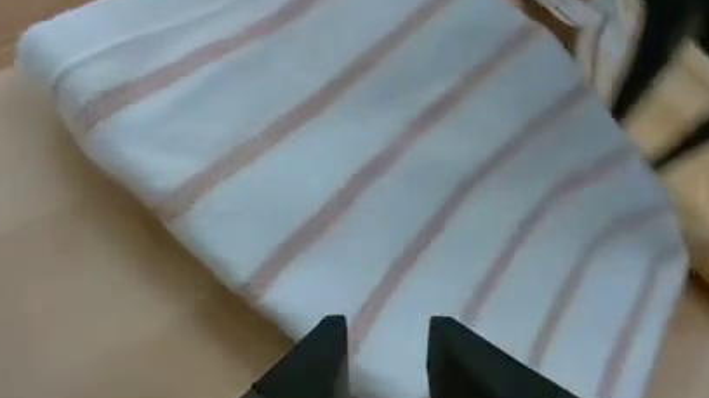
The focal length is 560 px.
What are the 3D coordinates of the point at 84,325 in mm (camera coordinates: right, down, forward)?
(-76, 35, 152)

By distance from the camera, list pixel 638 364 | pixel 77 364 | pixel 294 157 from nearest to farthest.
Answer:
pixel 77 364 < pixel 294 157 < pixel 638 364

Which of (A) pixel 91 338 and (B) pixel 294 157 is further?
(B) pixel 294 157

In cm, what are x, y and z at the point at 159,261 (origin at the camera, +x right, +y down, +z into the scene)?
(-6.0, 1.9, 17.1)

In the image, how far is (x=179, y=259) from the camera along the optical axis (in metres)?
0.174

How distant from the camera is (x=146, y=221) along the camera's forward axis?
0.570ft

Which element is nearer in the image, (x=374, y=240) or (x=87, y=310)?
(x=87, y=310)

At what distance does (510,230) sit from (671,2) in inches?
4.32

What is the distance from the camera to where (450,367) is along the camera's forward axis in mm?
83

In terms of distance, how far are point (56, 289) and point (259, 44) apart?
106 millimetres

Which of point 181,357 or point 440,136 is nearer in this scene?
point 181,357

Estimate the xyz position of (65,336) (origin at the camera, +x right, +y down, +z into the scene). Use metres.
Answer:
(-0.079, 0.038, 0.149)

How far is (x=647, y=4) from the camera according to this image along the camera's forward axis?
0.780 ft

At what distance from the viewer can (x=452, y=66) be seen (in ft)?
0.783

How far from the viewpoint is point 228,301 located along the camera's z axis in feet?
0.581

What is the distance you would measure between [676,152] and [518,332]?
0.353 ft

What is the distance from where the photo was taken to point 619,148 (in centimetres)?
26.5

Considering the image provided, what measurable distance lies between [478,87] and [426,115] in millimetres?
30

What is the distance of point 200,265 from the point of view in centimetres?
17.7

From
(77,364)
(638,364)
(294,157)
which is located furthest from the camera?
(638,364)

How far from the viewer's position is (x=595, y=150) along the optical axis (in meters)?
0.260

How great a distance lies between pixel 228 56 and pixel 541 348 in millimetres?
163

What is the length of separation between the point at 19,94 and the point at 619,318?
0.822 feet
